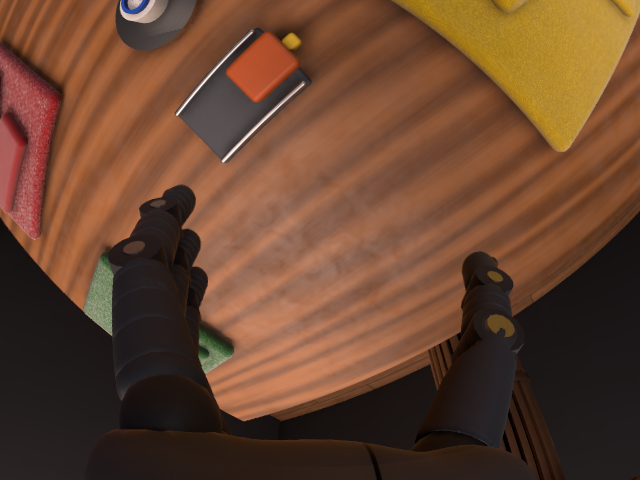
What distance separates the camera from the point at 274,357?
1.678ft

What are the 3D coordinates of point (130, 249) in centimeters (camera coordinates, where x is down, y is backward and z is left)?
(0.3, -7.0, 5.4)

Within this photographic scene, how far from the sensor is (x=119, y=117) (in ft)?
0.977

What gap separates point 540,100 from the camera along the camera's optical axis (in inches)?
9.18

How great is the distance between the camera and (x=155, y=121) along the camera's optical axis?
0.994 ft

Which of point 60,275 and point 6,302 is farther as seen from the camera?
point 6,302

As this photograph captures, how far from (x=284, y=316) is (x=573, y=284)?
1.735m

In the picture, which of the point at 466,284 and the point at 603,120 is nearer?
the point at 466,284

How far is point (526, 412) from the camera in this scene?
504 millimetres

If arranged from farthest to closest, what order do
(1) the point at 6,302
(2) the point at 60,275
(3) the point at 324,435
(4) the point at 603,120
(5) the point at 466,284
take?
(3) the point at 324,435, (1) the point at 6,302, (2) the point at 60,275, (4) the point at 603,120, (5) the point at 466,284

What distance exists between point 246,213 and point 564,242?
503 millimetres

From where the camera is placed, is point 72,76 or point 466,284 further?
point 72,76

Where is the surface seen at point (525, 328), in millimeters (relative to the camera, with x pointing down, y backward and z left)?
(511, -1322, -1187)

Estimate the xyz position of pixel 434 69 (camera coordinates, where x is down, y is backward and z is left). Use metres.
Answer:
(-0.188, -0.264, -0.126)

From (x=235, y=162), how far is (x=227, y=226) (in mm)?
90

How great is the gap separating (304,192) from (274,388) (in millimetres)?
452

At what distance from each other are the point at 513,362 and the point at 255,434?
2.399 m

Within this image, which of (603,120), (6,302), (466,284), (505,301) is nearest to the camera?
(505,301)

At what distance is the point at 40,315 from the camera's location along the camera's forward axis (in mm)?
1101

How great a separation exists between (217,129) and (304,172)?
0.377 feet

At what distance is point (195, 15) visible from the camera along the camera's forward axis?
0.238 m

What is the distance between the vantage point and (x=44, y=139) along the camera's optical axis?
0.926 feet

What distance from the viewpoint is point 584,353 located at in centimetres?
93.8
